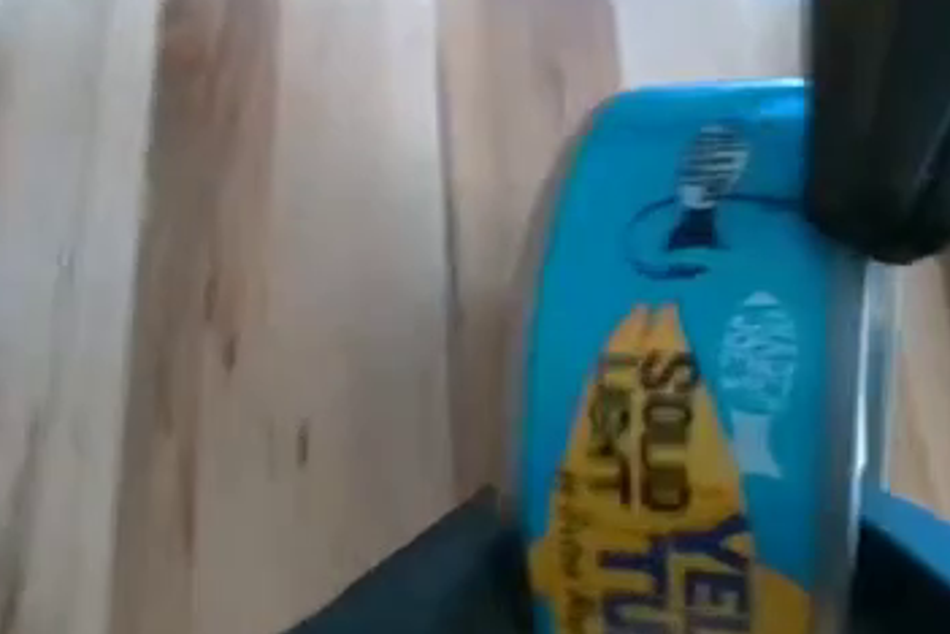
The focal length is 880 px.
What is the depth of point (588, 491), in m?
0.08
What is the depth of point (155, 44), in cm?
11.9
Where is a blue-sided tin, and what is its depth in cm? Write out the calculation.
Location: (705, 350)
Edges: (514, 398), (864, 434)
Size in pixels = √((864 − 514)² + (434 − 398)²) = 352 px
Real size ≈ 3.2 cm
Depth = focal length × real size / size in pixels = 880 × 3.2 / 352 = 8.0 cm
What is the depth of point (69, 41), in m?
0.11
